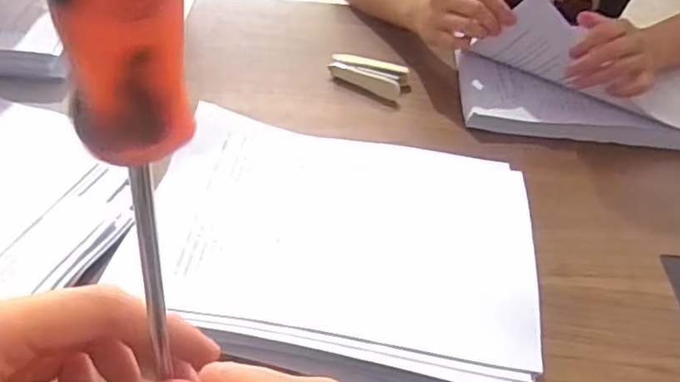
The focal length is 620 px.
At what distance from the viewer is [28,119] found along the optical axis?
63.5 centimetres

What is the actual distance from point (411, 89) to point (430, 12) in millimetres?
90

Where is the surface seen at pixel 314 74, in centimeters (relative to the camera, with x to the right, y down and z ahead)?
(-3.2, -14.2, 75.6)

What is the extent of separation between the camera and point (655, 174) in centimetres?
66.3

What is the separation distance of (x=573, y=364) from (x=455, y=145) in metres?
0.257

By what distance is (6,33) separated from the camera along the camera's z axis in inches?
26.93

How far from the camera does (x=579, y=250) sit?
561 mm

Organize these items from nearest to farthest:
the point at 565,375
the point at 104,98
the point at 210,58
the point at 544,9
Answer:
the point at 104,98, the point at 565,375, the point at 544,9, the point at 210,58

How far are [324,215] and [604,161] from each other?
0.321 metres

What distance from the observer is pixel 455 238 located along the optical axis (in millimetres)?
527

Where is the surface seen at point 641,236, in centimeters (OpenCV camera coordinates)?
(28.1, 4.3, 58.7)

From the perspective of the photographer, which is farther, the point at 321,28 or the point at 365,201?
the point at 321,28

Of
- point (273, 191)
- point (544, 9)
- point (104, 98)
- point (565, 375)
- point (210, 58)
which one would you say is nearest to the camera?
point (104, 98)

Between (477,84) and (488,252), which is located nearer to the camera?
(488,252)

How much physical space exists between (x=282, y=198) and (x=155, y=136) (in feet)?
1.322

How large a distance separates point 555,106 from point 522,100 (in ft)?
0.120

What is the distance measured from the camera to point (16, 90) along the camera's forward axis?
2.215 feet

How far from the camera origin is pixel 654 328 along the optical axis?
51.0cm

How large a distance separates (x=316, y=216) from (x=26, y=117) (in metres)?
0.338

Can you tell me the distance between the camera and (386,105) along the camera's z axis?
0.720 meters

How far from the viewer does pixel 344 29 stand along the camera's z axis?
2.751ft

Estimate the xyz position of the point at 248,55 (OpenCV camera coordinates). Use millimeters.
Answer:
(-116, -172, 787)

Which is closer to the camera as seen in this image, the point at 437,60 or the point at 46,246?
the point at 46,246
